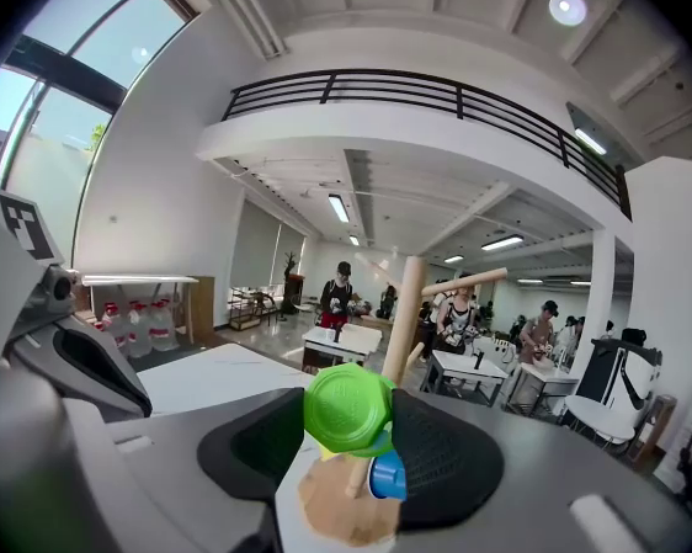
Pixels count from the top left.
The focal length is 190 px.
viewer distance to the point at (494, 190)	1.92 m
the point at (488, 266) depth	4.70 m
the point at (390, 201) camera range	3.33 m
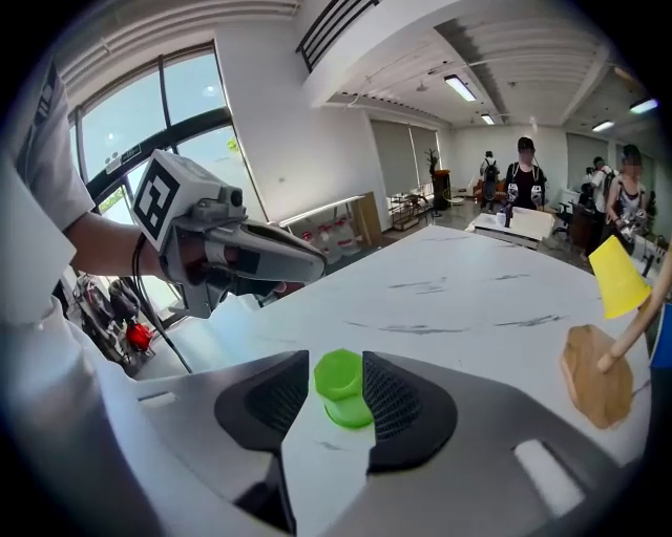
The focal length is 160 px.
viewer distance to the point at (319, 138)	2.16 m
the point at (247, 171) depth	1.90 m
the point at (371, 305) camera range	0.30 m
